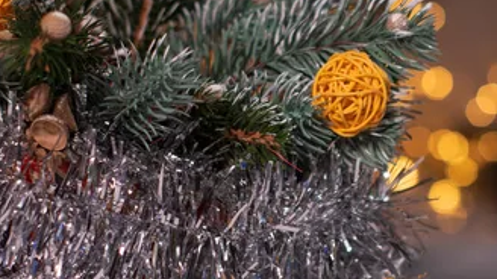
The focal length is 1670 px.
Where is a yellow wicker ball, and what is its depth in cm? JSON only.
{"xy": [350, 93], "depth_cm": 68.1}
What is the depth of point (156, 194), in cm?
65.9
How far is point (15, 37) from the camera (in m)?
0.622
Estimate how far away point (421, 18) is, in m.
0.715
